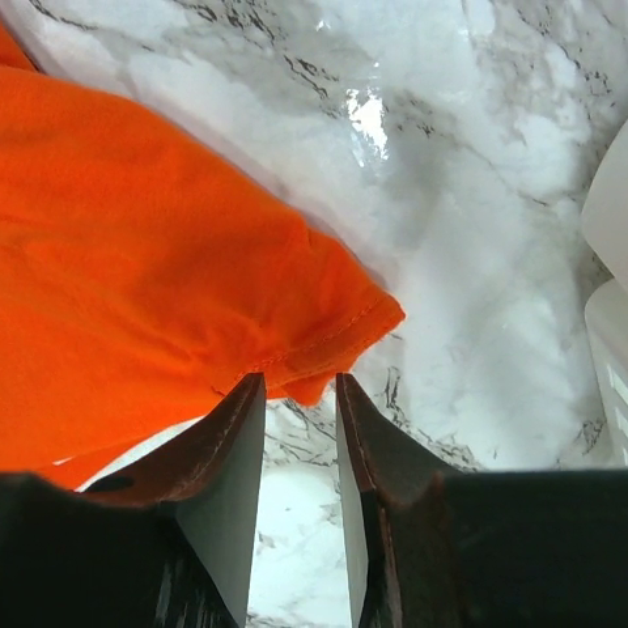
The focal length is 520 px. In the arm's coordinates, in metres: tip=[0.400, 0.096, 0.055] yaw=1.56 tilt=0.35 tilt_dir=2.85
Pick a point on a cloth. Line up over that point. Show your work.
Cloth: at (97, 275)
Going straight down, the gripper lands at: (293, 333)
Offset right in the image ≈ -0.059 m
Offset up in the image ≈ 0.024 m
Image right, in the arm's axes = (cos(yaw), sin(yaw)) = (cos(1.56), sin(1.56)) = (0.011, 1.000)
Image up, in the arm's axes = (-sin(yaw), cos(yaw)) = (-1.000, 0.011)
Move = offset right × image right + offset up × image up = -0.059 × (0.011, 1.000) + 0.024 × (-1.000, 0.011) = (-0.025, -0.059) m
Target = tip + move = (0.400, 0.096) + (-0.025, -0.059) = (0.375, 0.037) m
Distance to move = √((-0.025)² + (-0.059)²) = 0.064 m
Already lined up (within 0.02 m)? 0.064 ≥ 0.02, so no
